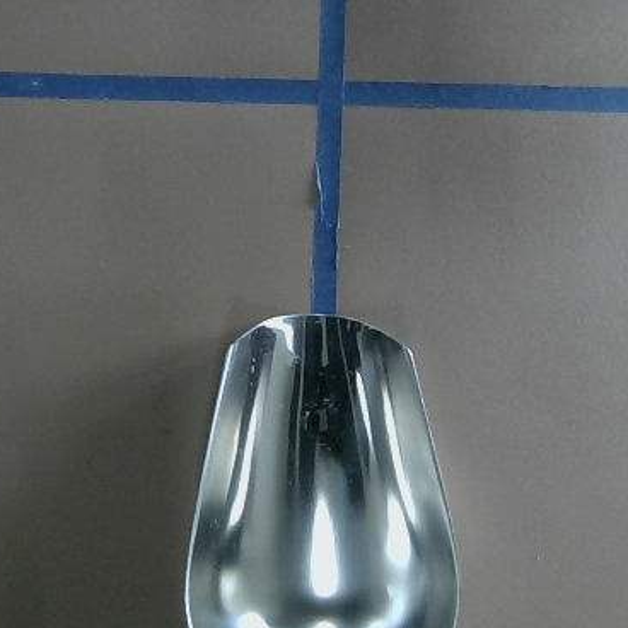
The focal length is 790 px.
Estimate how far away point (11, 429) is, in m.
0.32
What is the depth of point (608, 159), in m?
0.32
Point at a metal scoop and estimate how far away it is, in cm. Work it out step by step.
Location: (321, 591)
Edge pixels: (195, 519), (447, 519)
Apparent size = 447 − 195 = 252 px
True size ≈ 9.4 cm
Distance = focal length × true size ÷ apparent size = 790 × 9.4 ÷ 252 = 29.5 cm
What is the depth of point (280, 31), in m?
0.32
